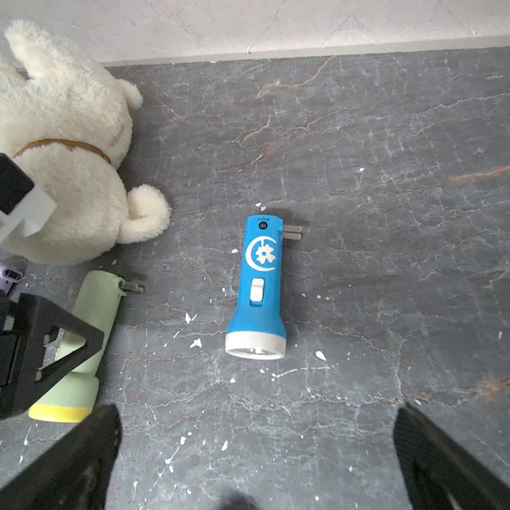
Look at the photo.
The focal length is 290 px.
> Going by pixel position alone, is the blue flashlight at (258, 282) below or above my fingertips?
Above
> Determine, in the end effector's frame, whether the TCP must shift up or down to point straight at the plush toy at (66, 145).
Up
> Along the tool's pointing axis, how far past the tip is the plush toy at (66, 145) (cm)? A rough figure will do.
23cm
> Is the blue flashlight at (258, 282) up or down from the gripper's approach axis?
Down
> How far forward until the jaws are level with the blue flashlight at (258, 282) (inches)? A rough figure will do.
5in
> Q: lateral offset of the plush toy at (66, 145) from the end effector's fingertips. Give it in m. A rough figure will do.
Left 0.19m
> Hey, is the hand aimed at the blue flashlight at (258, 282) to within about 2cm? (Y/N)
N
